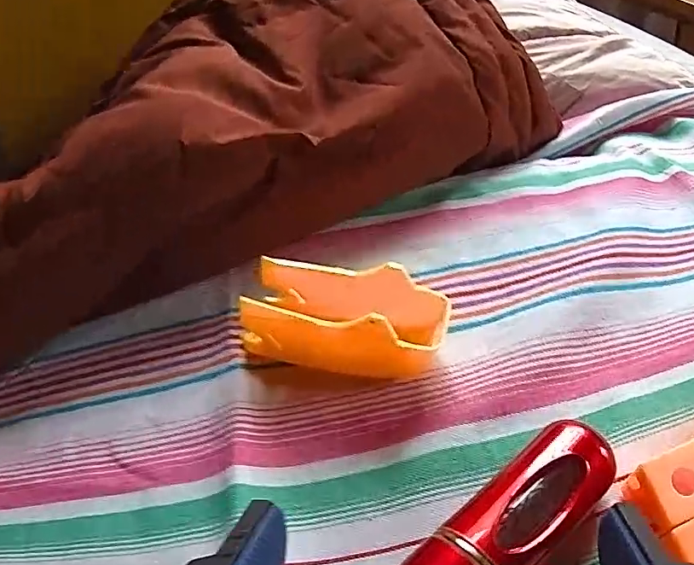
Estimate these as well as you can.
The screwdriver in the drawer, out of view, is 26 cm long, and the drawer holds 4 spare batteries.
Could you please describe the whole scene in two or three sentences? A yellow-orange plastic piece lies on a cloth with pink, green, blue and white stripes, with a bunched-up brown quilt behind it. A shiny red rounded case and part of an orange object are near the lower right. The tips of two gripper fingers show at the bottom edge.
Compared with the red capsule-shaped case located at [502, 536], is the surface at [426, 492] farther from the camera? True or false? true
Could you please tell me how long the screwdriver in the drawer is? 26 cm
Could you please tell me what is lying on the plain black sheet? The sheet isn't plain black; it's striped in several colours.
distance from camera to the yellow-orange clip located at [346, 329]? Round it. around 6 inches
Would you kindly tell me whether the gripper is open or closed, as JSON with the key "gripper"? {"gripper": "open"}
